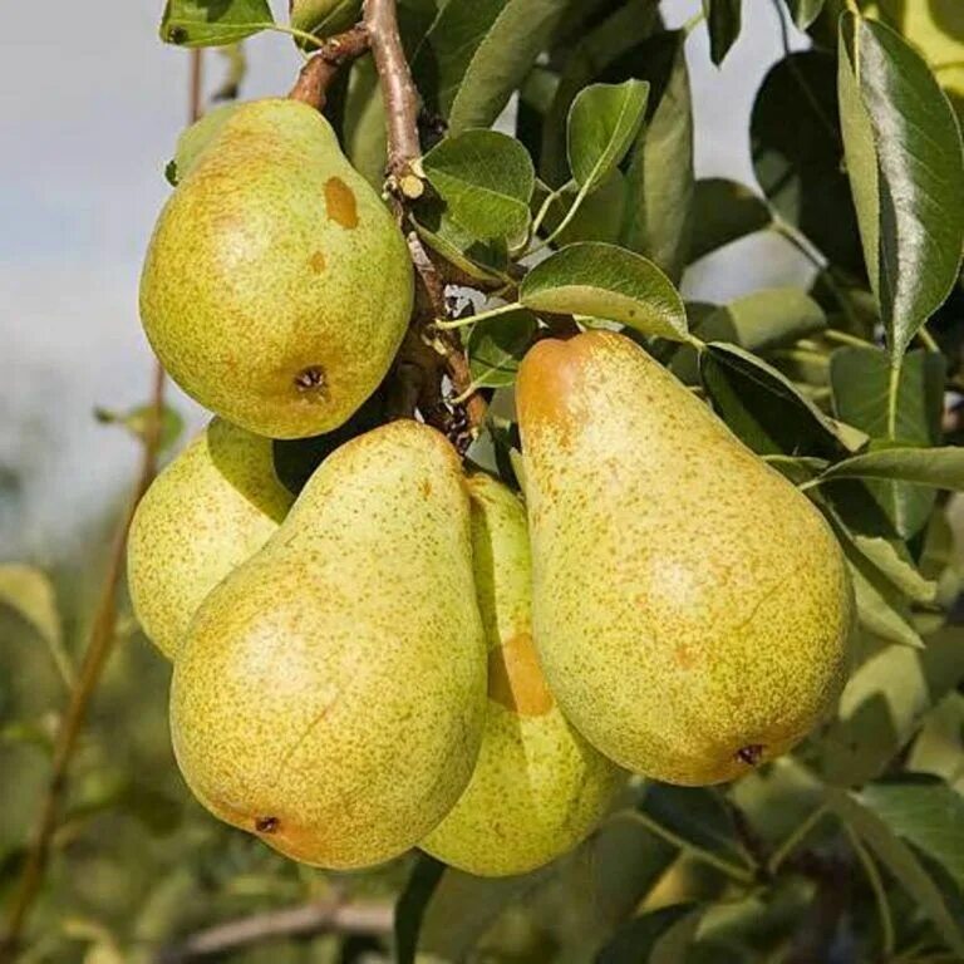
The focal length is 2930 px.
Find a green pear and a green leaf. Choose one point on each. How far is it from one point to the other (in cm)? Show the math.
Green pear: at (672, 569), depth ≈ 57.3 cm
Green leaf: at (663, 161), depth ≈ 69.2 cm
Gap across the image ≈ 9.3 cm
Depth gap = 69.2 − 57.3 = 11.9 cm
Distance = √(gap across the image² + depth gap²) = √(9.3² + 11.9²) = 15.1 cm
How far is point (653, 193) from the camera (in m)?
0.689
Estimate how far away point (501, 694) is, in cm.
61.0
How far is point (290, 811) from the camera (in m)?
0.575
